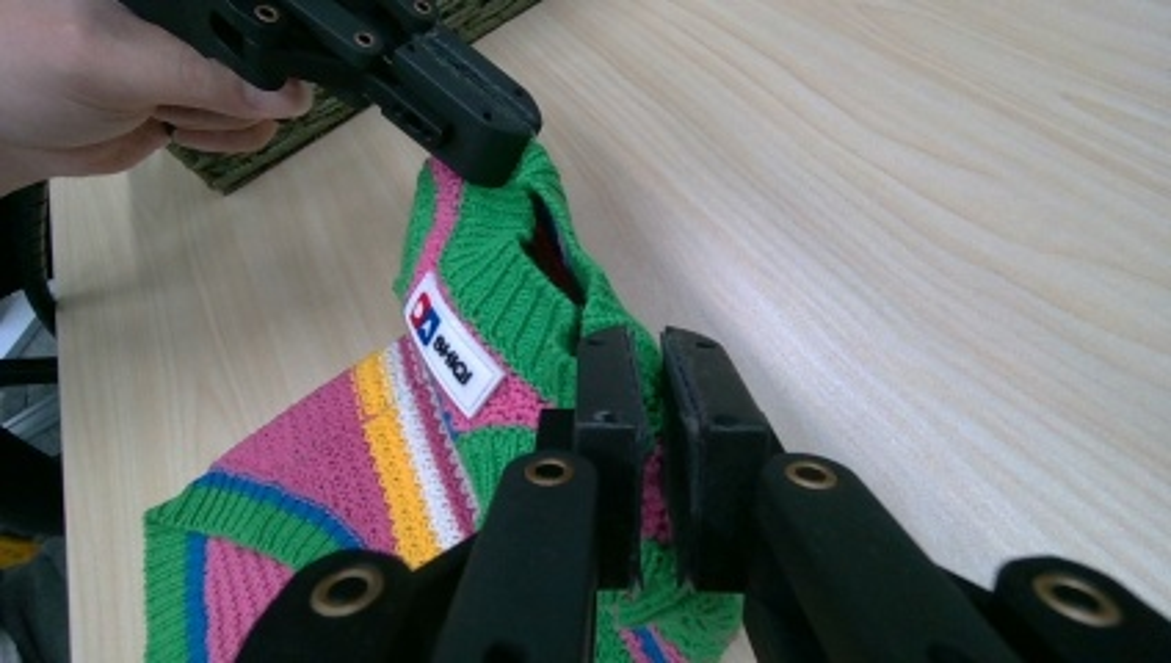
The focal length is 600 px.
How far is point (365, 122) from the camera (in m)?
0.337
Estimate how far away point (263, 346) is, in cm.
27.0
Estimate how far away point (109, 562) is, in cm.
23.4
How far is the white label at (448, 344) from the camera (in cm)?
16.2
